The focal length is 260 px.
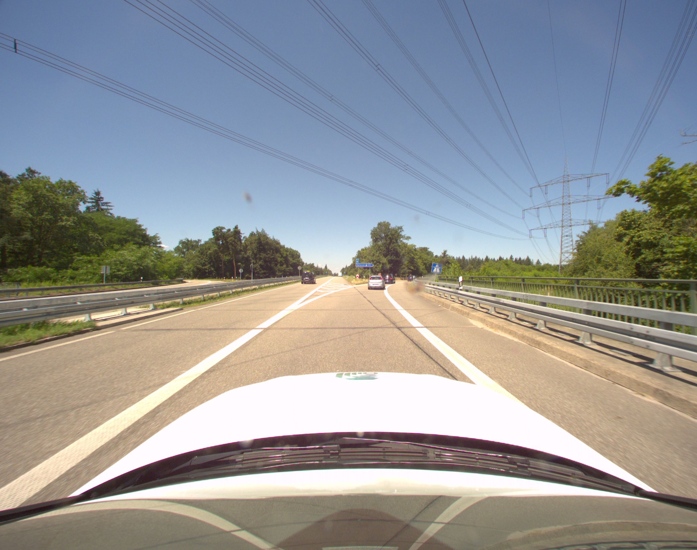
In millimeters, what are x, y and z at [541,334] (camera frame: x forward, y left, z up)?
(5733, -4134, -1331)

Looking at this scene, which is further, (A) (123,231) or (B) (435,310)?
(A) (123,231)

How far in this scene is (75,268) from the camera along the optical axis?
39866 mm

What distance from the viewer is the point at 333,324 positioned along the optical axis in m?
8.04

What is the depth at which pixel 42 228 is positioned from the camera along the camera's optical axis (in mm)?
36362

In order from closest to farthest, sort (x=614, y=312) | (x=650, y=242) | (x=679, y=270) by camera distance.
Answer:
(x=614, y=312) < (x=679, y=270) < (x=650, y=242)

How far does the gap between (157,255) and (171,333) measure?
50381mm

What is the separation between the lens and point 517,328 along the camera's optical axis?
21.1ft

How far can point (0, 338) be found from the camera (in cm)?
542

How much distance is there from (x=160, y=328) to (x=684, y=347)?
1055cm

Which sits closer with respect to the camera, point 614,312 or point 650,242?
point 614,312

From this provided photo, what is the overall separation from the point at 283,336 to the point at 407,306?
296 inches

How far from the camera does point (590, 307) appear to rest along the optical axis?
490cm

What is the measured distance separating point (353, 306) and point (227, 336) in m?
6.66

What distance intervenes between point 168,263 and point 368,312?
58.5 meters

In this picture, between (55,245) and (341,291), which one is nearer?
(341,291)

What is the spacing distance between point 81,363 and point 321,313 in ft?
22.5

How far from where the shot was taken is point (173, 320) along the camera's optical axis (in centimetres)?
872

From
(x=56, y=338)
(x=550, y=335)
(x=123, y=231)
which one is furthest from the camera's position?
(x=123, y=231)

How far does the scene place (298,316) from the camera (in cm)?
950

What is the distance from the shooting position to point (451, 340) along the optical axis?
5.96 m

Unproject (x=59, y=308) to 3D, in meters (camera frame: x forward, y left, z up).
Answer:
(6.84, 7.72, -0.90)

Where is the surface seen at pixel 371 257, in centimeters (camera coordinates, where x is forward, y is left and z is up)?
(6615, -462, 409)
